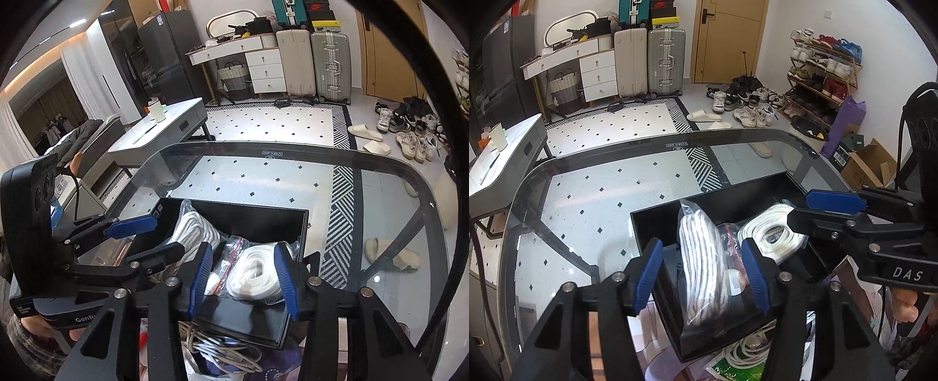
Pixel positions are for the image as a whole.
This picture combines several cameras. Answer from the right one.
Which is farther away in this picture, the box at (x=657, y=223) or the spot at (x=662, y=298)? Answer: The box at (x=657, y=223).
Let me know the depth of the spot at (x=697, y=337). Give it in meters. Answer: 0.087 meters.
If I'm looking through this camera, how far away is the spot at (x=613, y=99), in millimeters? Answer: 1456 millimeters.
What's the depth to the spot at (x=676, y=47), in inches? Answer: 47.6 inches.
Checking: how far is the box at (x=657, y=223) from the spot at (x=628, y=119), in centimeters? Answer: 138.1 centimeters.
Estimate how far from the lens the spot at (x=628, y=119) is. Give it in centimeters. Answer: 125.5 centimeters.
